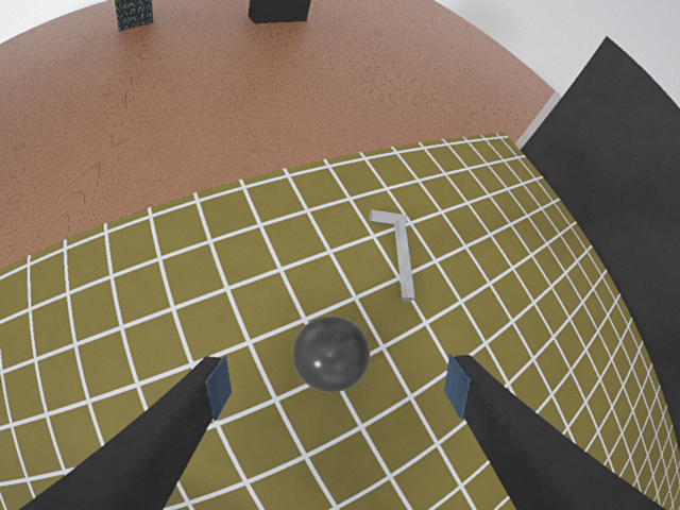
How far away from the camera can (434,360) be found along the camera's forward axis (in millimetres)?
200

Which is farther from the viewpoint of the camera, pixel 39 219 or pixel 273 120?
pixel 273 120

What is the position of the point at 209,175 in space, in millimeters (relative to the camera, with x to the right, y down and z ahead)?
(-540, -328, 1206)

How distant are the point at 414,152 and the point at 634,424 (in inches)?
15.73

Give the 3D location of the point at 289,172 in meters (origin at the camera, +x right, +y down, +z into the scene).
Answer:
(-0.041, -0.067, 0.251)

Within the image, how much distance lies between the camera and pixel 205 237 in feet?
0.675

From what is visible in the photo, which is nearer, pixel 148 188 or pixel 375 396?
pixel 375 396

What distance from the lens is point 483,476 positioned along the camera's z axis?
0.538 feet

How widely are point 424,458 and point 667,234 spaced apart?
490 mm

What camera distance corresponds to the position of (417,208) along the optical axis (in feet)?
0.864

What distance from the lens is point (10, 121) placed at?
42.72 inches

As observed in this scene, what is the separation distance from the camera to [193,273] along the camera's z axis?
192mm

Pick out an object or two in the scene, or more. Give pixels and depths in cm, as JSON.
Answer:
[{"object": "ball", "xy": [330, 354], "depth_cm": 14.6}, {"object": "hex key", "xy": [401, 249], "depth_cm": 22.9}]

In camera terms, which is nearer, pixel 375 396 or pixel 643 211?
pixel 375 396

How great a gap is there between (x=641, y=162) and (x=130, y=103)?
2.024 m

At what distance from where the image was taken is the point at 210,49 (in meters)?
1.723

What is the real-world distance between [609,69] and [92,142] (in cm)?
185.7

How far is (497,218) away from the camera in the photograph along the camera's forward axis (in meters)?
0.286
